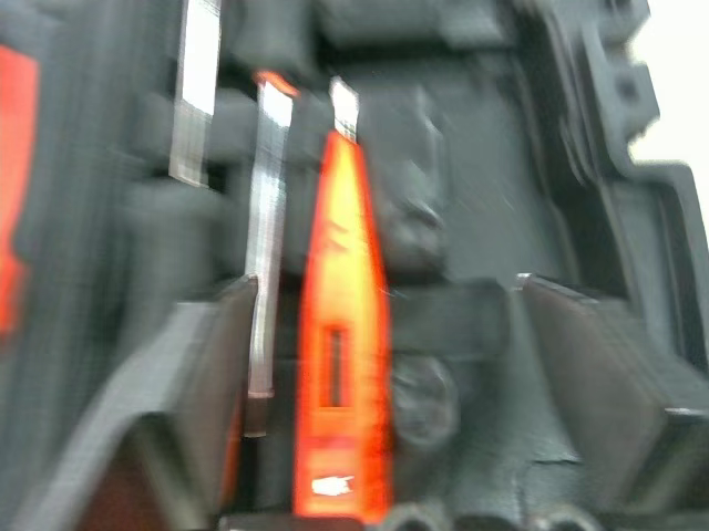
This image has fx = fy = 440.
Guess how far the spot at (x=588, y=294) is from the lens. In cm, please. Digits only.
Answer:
10.1
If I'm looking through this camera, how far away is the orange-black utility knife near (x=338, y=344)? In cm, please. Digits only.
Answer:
9.7
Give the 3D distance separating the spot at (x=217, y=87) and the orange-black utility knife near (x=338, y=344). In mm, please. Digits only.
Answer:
83
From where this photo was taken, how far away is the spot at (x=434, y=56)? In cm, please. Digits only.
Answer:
13.2
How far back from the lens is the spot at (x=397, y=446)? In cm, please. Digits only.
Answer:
10.0
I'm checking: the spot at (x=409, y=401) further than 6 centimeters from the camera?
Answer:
Yes.
